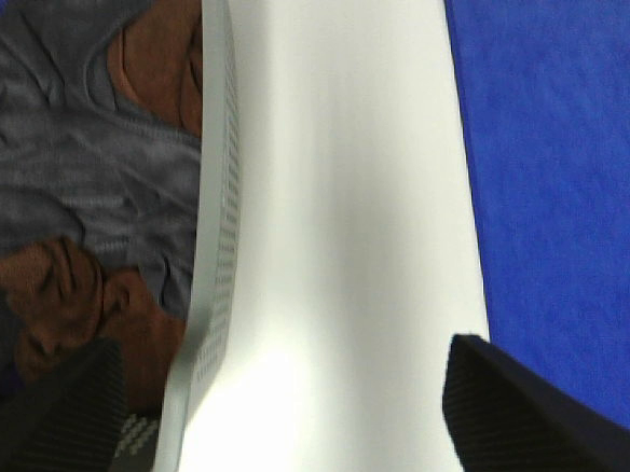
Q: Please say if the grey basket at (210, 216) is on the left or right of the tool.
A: Left
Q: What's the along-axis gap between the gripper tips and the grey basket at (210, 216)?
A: Approximately 13.5 cm
